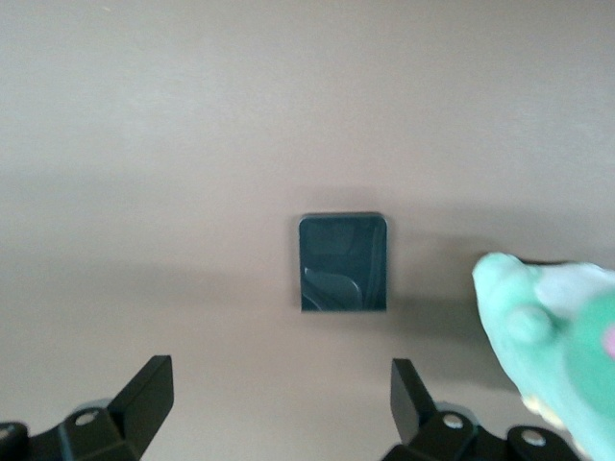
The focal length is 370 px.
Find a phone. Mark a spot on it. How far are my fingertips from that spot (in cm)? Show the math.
Where the fingertips would meet: pixel (285, 367), depth ≈ 16.4 cm
Phone: pixel (342, 261), depth ≈ 31.7 cm
Ahead = object depth - fingertip depth = 31.7 - 16.4 = 15.3 cm
Right of the fingertips ≈ 3.9 cm
Down from the fingertips ≈ -3.4 cm
Distance = √(ahead² + right² + down²) = √(15.3² + 3.9² + (-3.4)²) = 16.2 cm
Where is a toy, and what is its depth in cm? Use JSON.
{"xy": [557, 346], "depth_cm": 21.1}
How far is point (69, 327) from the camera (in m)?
0.349
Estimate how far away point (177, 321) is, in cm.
34.0
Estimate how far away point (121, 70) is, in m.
0.300
